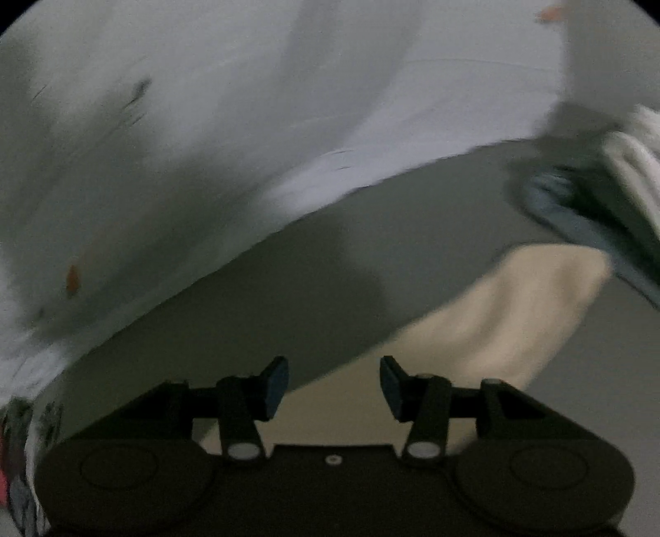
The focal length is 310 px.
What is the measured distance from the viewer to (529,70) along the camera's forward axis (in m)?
0.335

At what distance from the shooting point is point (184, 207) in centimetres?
36.8

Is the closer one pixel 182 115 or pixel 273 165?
pixel 182 115

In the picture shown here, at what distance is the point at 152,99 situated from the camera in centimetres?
26.2

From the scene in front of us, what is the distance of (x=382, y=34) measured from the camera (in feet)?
0.946

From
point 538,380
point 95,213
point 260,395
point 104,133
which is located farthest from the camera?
point 95,213

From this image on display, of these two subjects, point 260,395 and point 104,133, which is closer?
point 260,395

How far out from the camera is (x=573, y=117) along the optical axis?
1.197 feet

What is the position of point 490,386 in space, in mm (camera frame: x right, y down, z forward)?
(48, 31, 84)

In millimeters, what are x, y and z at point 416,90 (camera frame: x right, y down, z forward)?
(114, -278, 359)

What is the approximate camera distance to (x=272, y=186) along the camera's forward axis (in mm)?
406

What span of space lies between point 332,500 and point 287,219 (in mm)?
427

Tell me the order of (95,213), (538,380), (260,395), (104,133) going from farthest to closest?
(95,213), (104,133), (538,380), (260,395)

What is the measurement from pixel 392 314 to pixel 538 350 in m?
0.146

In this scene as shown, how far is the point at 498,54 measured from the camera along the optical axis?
12.59 inches

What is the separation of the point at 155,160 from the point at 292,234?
21.8 cm

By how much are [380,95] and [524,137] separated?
10.31 inches

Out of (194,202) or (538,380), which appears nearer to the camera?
(538,380)

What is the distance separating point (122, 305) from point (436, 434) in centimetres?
53.5

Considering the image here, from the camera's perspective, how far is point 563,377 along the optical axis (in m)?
0.198

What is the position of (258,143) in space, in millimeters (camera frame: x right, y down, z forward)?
(-97, -181, 351)

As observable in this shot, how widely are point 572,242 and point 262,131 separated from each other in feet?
1.261

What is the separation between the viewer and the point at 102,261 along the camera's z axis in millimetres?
364
